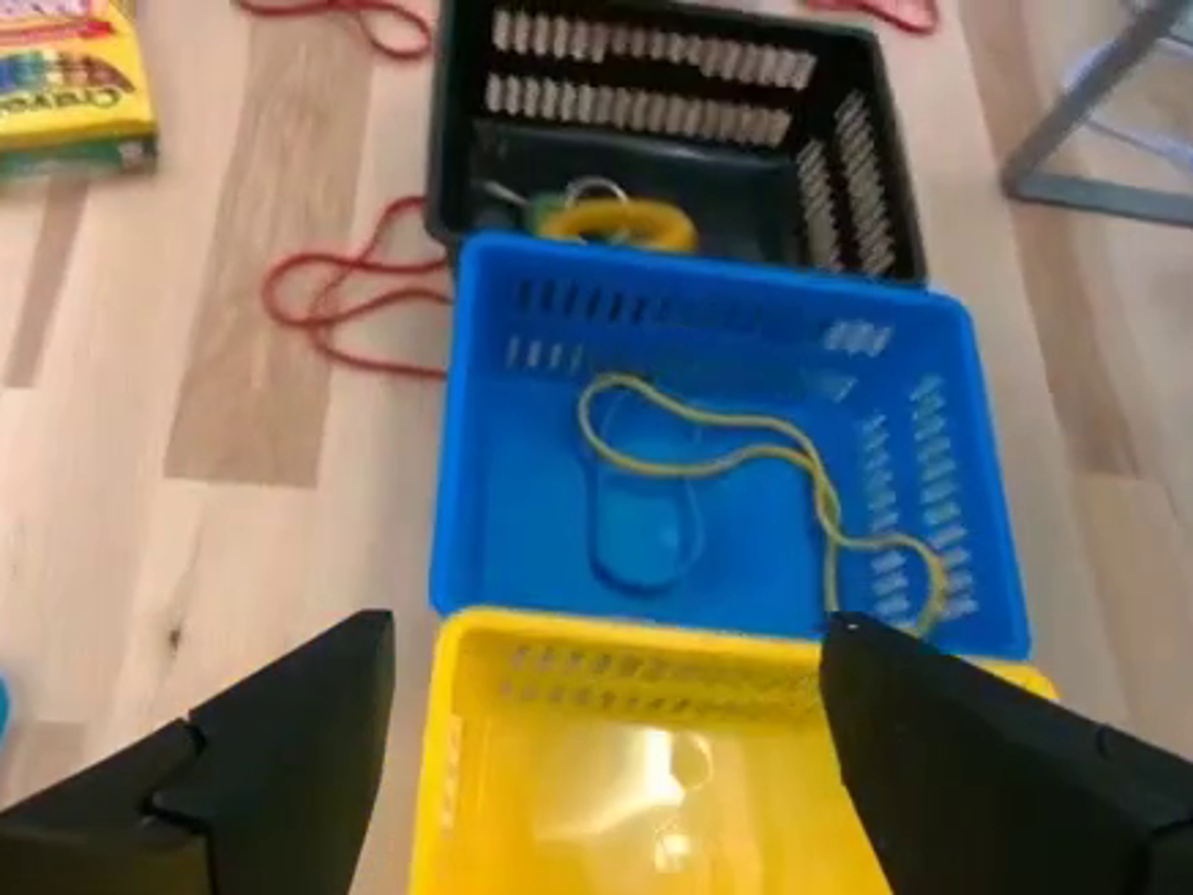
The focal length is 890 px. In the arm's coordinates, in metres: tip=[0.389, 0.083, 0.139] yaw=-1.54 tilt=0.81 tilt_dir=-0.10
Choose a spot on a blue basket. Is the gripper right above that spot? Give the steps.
Blue basket: at (569, 536)
Spot straight below the gripper: (487, 791)
Error right in the picture ~ 0.023 m
Error up in the picture ~ 0.077 m
Picture right, in the arm's axes = (cos(yaw), sin(yaw)) = (cos(-1.54), sin(-1.54)) = (0.031, -1.000)
Picture up, in the arm's axes = (-sin(yaw), cos(yaw)) = (1.000, 0.031)
Move = error right * picture right + error up * picture up = 0.023 * (0.031, -1.000) + 0.077 * (1.000, 0.031) = (0.078, -0.021) m
Goal = tip + move = (0.389, 0.083) + (0.078, -0.021) = (0.467, 0.062) m
Length of the move = sqrt(0.078**2 + (-0.021)**2) = 0.081 m
Lined up (within 0.02 m)? 0.081 >= 0.02, so no
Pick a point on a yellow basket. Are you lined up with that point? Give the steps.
Yellow basket: at (642, 847)
Spot straight below the gripper: (487, 791)
Error right in the picture ~ 0.043 m
Error up in the picture ~ -0.013 m
Picture right, in the arm's axes = (cos(yaw), sin(yaw)) = (cos(-1.54), sin(-1.54)) = (0.031, -1.000)
Picture up, in the arm's axes = (-sin(yaw), cos(yaw)) = (1.000, 0.031)
Move = error right * picture right + error up * picture up = 0.043 * (0.031, -1.000) + (-0.013) * (1.000, 0.031) = (-0.012, -0.043) m
Goal = tip + move = (0.389, 0.083) + (-0.012, -0.043) = (0.377, 0.040) m
Length of the move = sqrt((-0.012)**2 + (-0.043)**2) = 0.045 m
Lined up (within 0.02 m)? 0.045 >= 0.02, so no
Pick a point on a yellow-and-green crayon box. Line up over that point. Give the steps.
Yellow-and-green crayon box: at (36, 91)
Spot straight below the gripper: (487, 791)
Error right in the picture ~ -0.163 m
Error up in the picture ~ 0.225 m
Picture right, in the arm's axes = (cos(yaw), sin(yaw)) = (cos(-1.54), sin(-1.54)) = (0.031, -1.000)
Picture up, in the arm's axes = (-sin(yaw), cos(yaw)) = (1.000, 0.031)
Move = error right * picture right + error up * picture up = -0.163 * (0.031, -1.000) + 0.225 * (1.000, 0.031) = (0.220, 0.170) m
Goal = tip + move = (0.389, 0.083) + (0.220, 0.170) = (0.609, 0.253) m
Length of the move = sqrt(0.220**2 + 0.170**2) = 0.278 m
Lined up already (within 0.02 m)? 0.278 >= 0.02, so no
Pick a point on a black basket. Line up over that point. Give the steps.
Black basket: at (722, 107)
Spot straight below the gripper: (487, 791)
Error right in the picture ~ 0.080 m
Error up in the picture ~ 0.244 m
Picture right, in the arm's axes = (cos(yaw), sin(yaw)) = (cos(-1.54), sin(-1.54)) = (0.031, -1.000)
Picture up, in the arm's axes = (-sin(yaw), cos(yaw)) = (1.000, 0.031)
Move = error right * picture right + error up * picture up = 0.080 * (0.031, -1.000) + 0.244 * (1.000, 0.031) = (0.246, -0.072) m
Goal = tip + move = (0.389, 0.083) + (0.246, -0.072) = (0.635, 0.011) m
Length of the move = sqrt(0.246**2 + (-0.072)**2) = 0.256 m
Lined up already (within 0.02 m)? 0.256 >= 0.02, so no
